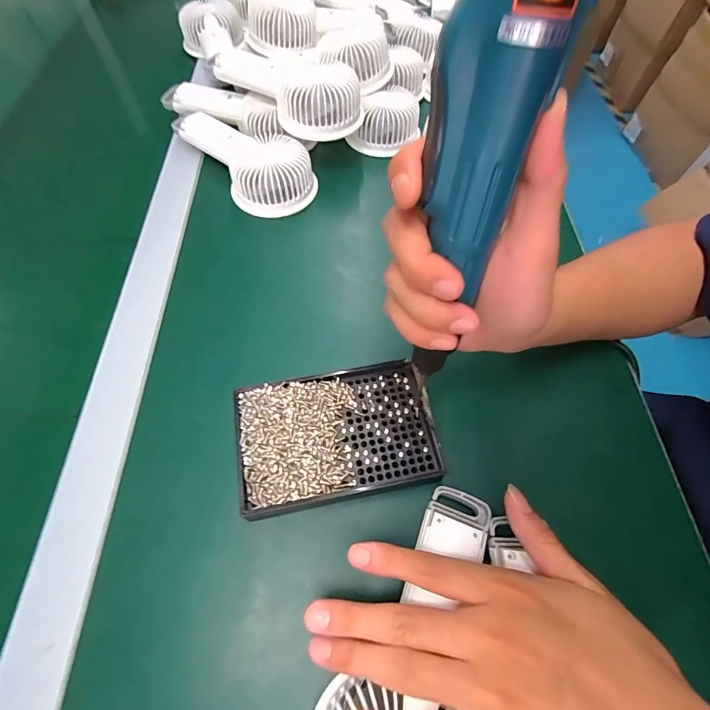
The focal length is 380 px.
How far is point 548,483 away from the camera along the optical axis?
1.087 feet

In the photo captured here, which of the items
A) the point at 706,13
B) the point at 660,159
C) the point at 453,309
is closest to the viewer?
the point at 453,309

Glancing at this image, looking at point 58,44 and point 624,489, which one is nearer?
point 624,489

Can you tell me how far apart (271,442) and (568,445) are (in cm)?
25.3

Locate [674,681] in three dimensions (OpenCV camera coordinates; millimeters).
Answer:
(140, 143, 168)

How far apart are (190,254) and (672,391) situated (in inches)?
21.61

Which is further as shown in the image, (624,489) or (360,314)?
(360,314)

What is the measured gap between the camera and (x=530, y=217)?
6.68 inches

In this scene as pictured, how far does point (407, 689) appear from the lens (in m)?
0.183

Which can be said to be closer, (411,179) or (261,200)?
(411,179)

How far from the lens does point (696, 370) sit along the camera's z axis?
41.4 cm

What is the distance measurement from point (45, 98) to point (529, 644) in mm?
1428

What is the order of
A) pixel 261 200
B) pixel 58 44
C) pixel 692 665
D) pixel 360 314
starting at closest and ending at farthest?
pixel 692 665 → pixel 261 200 → pixel 360 314 → pixel 58 44

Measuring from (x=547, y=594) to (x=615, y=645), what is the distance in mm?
31

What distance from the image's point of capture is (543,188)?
0.531 feet

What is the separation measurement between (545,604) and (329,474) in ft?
0.451

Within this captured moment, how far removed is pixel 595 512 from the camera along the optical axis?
0.311m

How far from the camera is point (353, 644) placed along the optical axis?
19.5 cm

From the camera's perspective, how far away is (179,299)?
429 millimetres

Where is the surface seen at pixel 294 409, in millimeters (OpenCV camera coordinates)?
(-44, 39, 274)

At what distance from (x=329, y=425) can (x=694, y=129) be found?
1.843 metres

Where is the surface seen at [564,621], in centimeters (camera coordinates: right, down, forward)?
(10.1, 12.8, 18.5)

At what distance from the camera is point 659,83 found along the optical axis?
1374 mm
